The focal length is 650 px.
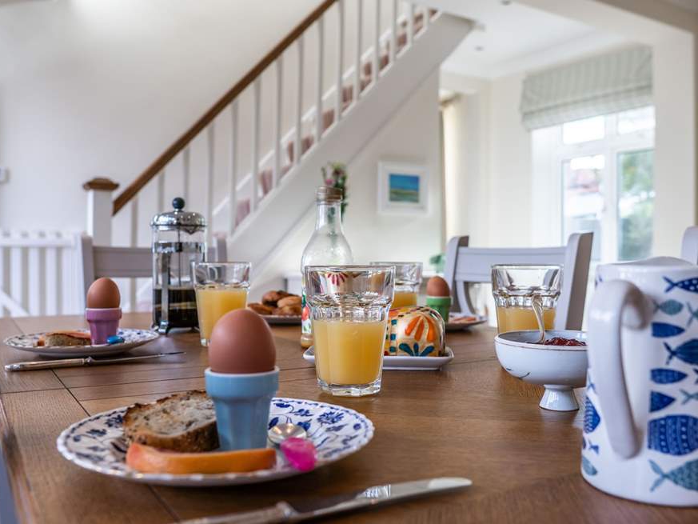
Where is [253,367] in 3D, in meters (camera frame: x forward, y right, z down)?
(0.51, -0.07, 0.08)

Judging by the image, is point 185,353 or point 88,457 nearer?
point 88,457

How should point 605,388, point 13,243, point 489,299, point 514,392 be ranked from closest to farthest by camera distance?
1. point 605,388
2. point 514,392
3. point 13,243
4. point 489,299

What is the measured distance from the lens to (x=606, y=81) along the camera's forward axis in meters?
5.17

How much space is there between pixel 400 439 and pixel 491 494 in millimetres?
145

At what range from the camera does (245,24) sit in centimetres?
504

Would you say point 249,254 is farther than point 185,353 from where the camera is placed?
Yes

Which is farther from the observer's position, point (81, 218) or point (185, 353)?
point (81, 218)

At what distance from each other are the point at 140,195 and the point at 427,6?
2.36 metres

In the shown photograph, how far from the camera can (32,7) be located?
13.8 ft

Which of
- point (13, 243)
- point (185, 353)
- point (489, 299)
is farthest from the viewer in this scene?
point (489, 299)

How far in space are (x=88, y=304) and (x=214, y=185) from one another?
381 cm

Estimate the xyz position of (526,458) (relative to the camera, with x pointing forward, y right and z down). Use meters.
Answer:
(0.53, 0.15, 0.16)

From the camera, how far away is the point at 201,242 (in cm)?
150

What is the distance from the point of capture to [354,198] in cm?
464

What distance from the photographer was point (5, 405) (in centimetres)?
74

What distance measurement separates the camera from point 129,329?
1401 millimetres

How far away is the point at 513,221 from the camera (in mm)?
6132

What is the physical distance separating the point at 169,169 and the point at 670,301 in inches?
175

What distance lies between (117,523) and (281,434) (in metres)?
0.18

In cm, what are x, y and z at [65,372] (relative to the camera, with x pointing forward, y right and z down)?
(97, -42, 16)

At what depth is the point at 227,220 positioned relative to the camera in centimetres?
458

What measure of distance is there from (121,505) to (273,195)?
12.0ft
